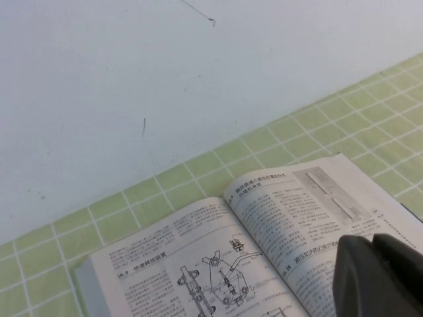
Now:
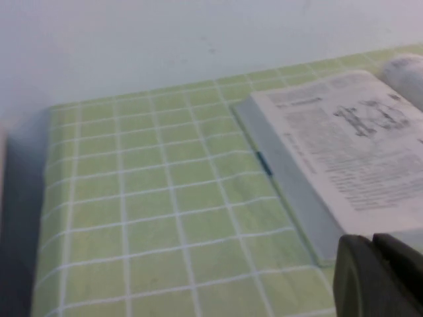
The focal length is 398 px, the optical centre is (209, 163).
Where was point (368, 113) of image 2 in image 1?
[210, 279]
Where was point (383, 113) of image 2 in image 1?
[225, 278]
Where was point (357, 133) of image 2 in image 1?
[199, 316]
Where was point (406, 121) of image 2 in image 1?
[246, 290]
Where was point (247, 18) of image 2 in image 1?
[76, 159]
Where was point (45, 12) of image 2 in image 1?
out of view
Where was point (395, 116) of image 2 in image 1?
[236, 282]
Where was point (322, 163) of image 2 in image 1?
out of view
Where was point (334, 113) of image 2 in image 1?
[177, 281]
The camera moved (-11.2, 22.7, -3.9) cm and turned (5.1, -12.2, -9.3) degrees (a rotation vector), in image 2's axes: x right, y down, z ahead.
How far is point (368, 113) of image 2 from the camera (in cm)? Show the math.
Match in image 1: (210, 279)
Lens distortion: small
Without the rotation = (210, 279) rotated by (-5.1, 12.2, 9.3) degrees = (274, 327)
Disparity in y = 327 - 113 = 214 px
Pixels from centre = 327 - 163 = 164 px
Depth = (focal length · move down - pixels from centre · move ahead) / disparity = (398 · 22.7 - 164 · (-3.9)) / 214 = (9034.6 - (-639.6)) / 214 = 9674.2 / 214 = 45.2 cm
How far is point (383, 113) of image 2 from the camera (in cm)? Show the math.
Match in image 1: (225, 278)
Lens distortion: small
Without the rotation = (225, 278) rotated by (-5.1, 12.2, 9.3) degrees = (290, 330)
Disparity in y = 330 - 113 = 217 px
Pixels from centre = 330 - 163 = 167 px
Depth = (focal length · move down - pixels from centre · move ahead) / disparity = (398 · 22.7 - 167 · (-3.9)) / 217 = (9034.6 - (-651.3)) / 217 = 9685.9 / 217 = 44.6 cm
